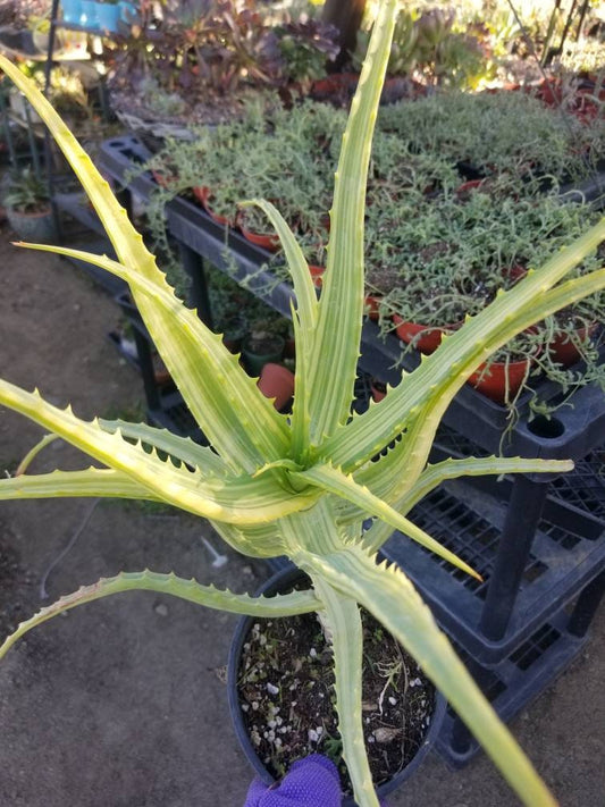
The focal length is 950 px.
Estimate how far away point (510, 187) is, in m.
1.508
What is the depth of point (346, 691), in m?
0.867
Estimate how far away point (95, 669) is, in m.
1.716
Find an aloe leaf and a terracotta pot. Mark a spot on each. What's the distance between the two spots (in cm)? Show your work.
Aloe leaf: at (202, 373), depth ≈ 97.5 cm
Terracotta pot: at (421, 334), depth ≈ 121.3 cm
Gap in the image plane ≈ 26.2 cm
Depth gap = 121.3 - 97.5 = 23.8 cm
Distance = √(gap in the image plane² + depth gap²) = √(26.2² + 23.8²) = 35.4 cm
